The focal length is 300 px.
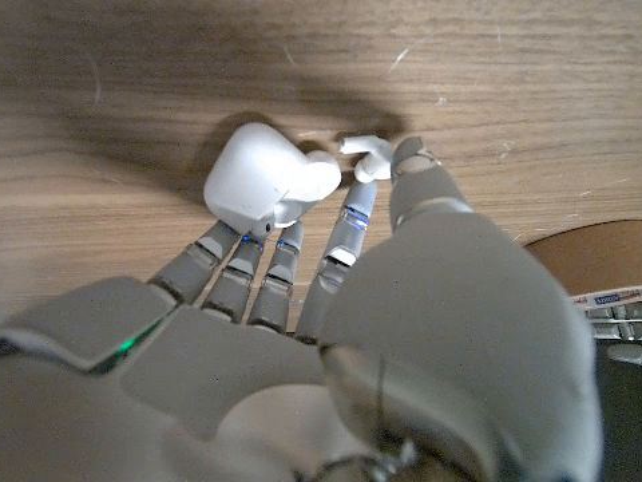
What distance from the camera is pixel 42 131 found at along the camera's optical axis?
0.115 meters

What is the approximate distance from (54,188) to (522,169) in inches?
10.24

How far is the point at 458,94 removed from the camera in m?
0.132

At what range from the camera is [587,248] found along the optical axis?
10.54 inches

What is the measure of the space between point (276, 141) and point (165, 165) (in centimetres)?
6.7

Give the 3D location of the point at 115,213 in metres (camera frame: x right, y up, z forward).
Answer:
(-0.129, 0.016, 0.173)

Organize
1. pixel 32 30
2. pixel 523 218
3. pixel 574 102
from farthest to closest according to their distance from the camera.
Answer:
pixel 523 218 → pixel 574 102 → pixel 32 30

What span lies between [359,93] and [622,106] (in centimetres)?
12.3

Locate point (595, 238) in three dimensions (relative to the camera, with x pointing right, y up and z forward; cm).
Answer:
(22.0, 0.1, 26.8)

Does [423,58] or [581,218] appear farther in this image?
[581,218]

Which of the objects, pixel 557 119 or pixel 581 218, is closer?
pixel 557 119

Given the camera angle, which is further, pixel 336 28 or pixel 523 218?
pixel 523 218

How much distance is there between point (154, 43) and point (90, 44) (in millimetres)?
21

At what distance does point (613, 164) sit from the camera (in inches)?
7.63

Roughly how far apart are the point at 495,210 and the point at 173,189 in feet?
0.716

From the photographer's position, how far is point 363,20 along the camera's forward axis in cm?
10.0

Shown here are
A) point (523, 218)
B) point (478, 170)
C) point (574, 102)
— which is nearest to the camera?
point (574, 102)

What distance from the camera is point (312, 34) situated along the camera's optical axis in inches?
3.96

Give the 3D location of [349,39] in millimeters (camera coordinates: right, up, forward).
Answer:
(9, 63, 104)

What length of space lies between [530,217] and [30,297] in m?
0.477

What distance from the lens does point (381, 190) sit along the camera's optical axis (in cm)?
18.7

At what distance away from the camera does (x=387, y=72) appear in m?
0.117

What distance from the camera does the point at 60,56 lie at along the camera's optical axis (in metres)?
0.092
